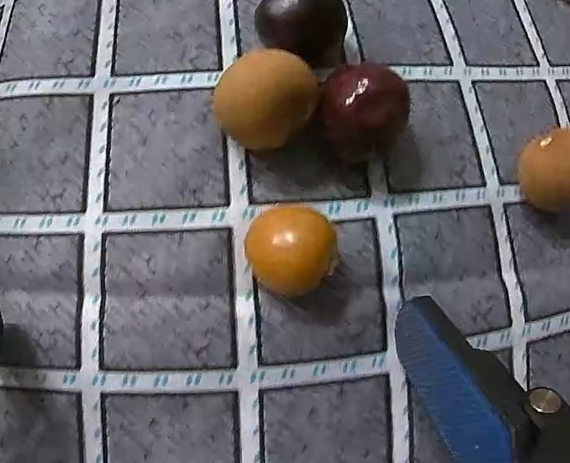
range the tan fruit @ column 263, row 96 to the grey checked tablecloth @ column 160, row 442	90 millimeters
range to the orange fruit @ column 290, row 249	108 millimeters
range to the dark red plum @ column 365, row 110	115 millimeters
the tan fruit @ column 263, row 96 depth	111 millimeters
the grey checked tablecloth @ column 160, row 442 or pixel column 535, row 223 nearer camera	the grey checked tablecloth @ column 160, row 442
